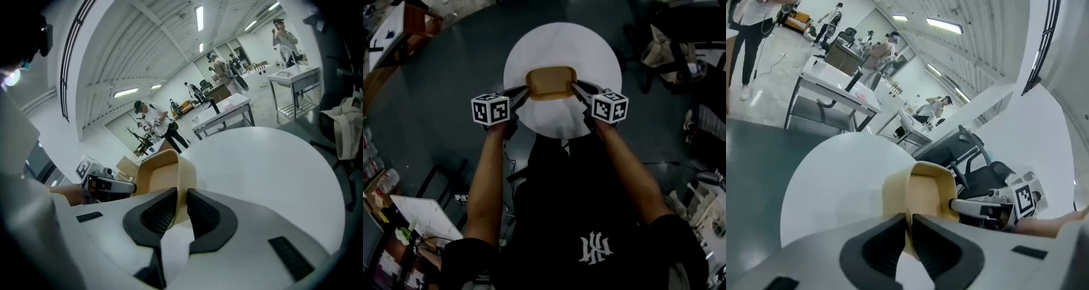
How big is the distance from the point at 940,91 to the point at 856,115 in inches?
181.00

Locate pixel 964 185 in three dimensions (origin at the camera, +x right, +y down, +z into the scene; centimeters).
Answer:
(42.7, 29.2, 75.9)

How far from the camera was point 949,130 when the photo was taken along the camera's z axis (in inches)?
77.49

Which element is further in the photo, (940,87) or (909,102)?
(909,102)

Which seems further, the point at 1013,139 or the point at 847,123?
the point at 1013,139

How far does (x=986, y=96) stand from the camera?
172.4 centimetres

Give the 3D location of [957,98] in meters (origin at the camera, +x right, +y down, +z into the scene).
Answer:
(2.221, -2.157, 4.788)

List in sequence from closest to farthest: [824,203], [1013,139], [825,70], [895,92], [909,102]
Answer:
[824,203] → [825,70] → [1013,139] → [895,92] → [909,102]

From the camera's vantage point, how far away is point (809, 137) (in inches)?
34.74

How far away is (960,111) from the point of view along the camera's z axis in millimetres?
1911

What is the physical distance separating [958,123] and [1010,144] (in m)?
1.402

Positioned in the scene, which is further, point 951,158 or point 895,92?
point 895,92

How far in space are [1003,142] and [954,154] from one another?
1730 mm

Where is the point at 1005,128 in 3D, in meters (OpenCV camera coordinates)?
(2.214, -0.436, 2.151)

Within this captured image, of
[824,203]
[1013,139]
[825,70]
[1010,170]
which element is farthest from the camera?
[1013,139]

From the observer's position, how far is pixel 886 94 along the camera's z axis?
3614 mm

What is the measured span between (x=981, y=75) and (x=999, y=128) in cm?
171.0

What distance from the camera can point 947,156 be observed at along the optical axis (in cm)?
133.2

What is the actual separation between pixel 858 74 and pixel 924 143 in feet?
4.996

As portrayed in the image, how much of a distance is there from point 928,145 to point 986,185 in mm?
1293

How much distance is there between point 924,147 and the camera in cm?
214.5

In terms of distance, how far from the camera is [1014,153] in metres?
1.927

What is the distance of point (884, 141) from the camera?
364mm
